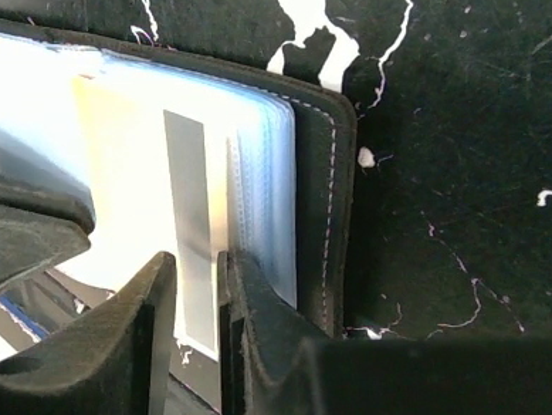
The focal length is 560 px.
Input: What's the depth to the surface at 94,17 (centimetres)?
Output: 14.8
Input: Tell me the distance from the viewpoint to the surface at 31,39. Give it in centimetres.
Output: 16.1
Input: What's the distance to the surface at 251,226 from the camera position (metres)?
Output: 0.136
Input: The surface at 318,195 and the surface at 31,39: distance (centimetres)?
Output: 10.3
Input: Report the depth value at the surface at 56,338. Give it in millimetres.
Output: 86
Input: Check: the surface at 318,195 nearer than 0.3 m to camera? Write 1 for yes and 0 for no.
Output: 1
